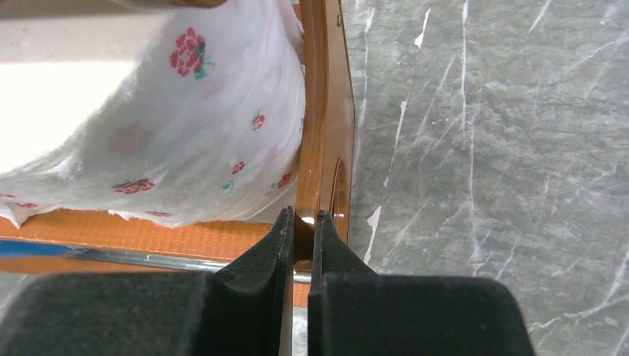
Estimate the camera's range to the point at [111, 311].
3.1cm

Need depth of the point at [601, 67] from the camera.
30.2cm

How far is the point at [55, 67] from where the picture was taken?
6.8cm

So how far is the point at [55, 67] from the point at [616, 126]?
39.3cm

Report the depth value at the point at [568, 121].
29.6cm

